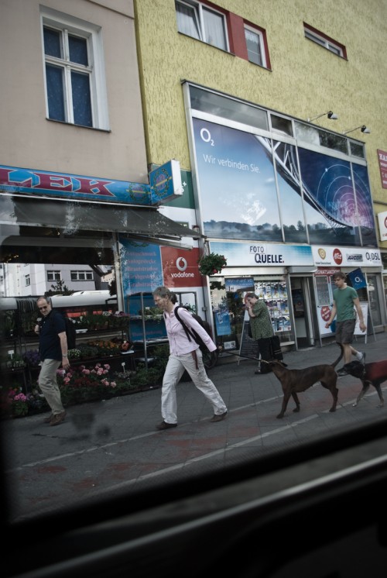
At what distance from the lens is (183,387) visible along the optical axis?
20.0 ft

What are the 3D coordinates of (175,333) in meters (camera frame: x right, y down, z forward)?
(-0.18, 0.45, 4.25)

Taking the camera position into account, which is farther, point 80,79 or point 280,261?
point 280,261

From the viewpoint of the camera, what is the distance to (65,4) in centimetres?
702

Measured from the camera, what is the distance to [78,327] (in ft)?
20.9

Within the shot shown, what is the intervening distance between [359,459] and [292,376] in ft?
9.81

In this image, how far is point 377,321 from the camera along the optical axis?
11.7 m

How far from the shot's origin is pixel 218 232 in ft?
28.5

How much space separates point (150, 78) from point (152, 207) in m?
2.56

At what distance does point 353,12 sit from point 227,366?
24.2 feet

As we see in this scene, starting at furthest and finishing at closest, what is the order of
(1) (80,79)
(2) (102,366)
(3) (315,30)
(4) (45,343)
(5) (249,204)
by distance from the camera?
(3) (315,30)
(5) (249,204)
(1) (80,79)
(2) (102,366)
(4) (45,343)

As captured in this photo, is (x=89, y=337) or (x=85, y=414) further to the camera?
(x=89, y=337)

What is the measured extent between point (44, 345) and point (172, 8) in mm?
7535

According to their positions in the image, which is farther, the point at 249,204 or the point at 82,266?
the point at 249,204

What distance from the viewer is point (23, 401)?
4.21 ft

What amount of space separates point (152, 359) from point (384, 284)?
9.56 m

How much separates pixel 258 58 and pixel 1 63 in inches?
265

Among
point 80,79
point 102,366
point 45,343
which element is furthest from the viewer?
point 80,79

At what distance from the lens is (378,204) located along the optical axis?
1381 cm

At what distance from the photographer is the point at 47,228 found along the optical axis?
6453 millimetres

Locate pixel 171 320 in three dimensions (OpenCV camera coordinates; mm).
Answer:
(-224, 318, 4266)

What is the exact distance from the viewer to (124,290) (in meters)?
7.22

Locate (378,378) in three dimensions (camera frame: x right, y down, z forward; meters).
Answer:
(1.25, 0.60, 2.84)
